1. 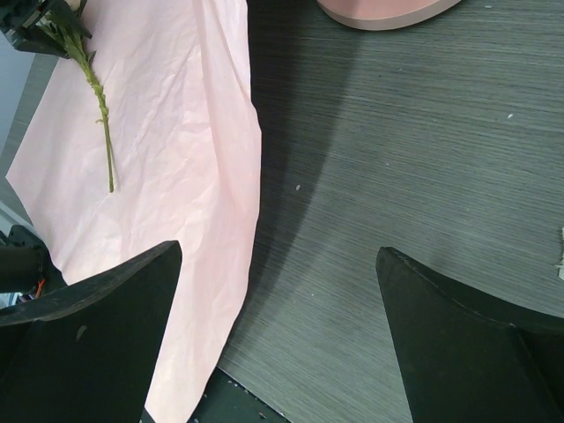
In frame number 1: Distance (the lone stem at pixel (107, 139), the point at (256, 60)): 235 millimeters
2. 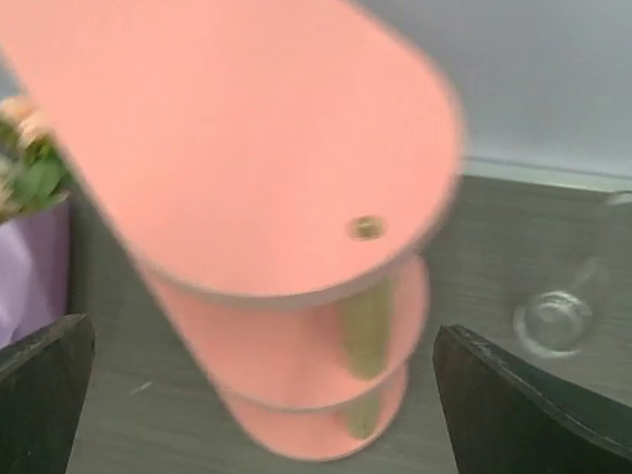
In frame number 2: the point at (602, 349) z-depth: 609 millimeters
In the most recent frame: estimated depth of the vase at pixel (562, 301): 623 millimeters
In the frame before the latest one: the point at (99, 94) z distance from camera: 482 millimeters
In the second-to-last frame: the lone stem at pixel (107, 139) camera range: 457 millimeters
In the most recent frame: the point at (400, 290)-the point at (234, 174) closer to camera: the point at (234, 174)
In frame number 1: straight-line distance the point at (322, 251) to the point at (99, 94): 399 millimeters
